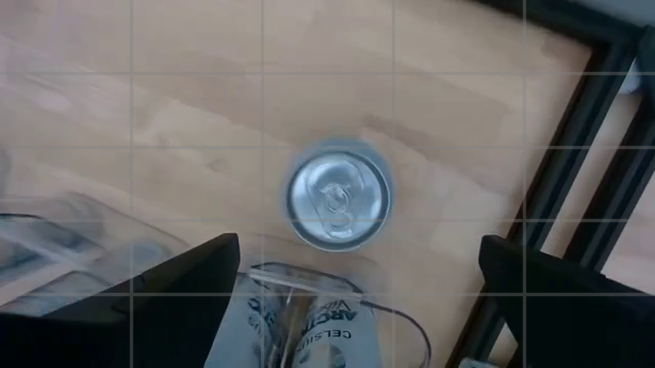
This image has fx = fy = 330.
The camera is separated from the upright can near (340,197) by 16.9 cm.
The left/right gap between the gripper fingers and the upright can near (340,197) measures 0.6 cm left.
